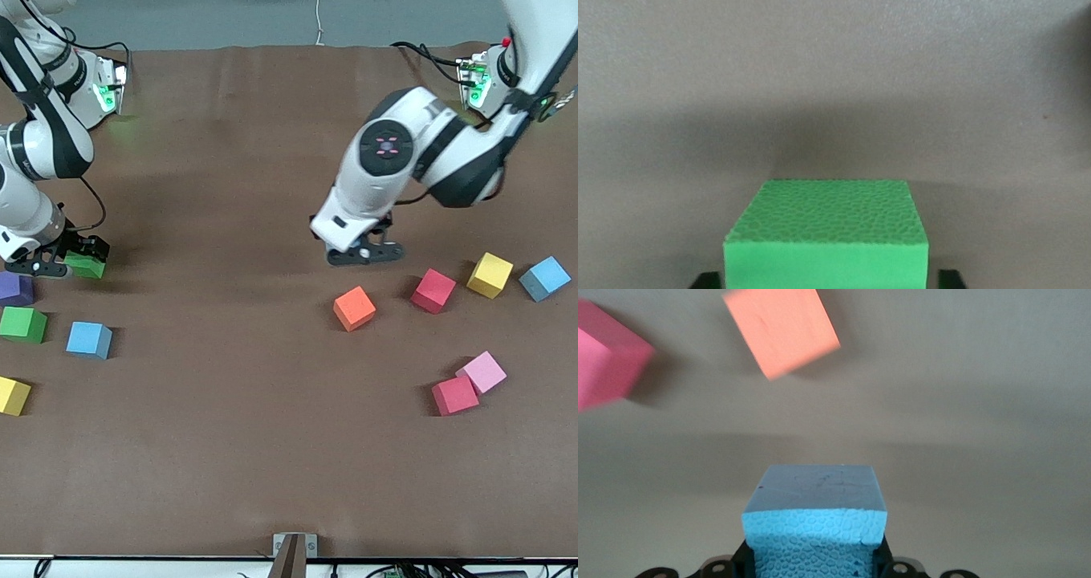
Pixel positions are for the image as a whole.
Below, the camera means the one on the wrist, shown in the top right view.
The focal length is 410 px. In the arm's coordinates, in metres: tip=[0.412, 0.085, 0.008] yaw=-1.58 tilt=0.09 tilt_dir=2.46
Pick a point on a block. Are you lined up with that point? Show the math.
Block: pixel (824, 280)
Going straight down, the gripper lands at: (830, 282)
Offset right in the picture ≈ 0.005 m
Offset up in the picture ≈ 0.027 m
Picture right, in the arm's axes = (cos(yaw), sin(yaw)) = (cos(-1.58), sin(-1.58)) = (-0.009, -1.000)
Picture up, in the arm's axes = (-sin(yaw), cos(yaw)) = (1.000, -0.009)
Move = offset right × picture right + offset up × picture up = 0.005 × (-0.009, -1.000) + 0.027 × (1.000, -0.009) = (0.027, -0.005) m
Goal = tip + move = (0.412, 0.085) + (0.027, -0.005) = (0.439, 0.080) m
Distance to move = √(0.027² + (-0.005)²) = 0.027 m
Lined up (within 0.02 m)? 0.027 ≥ 0.02, so no
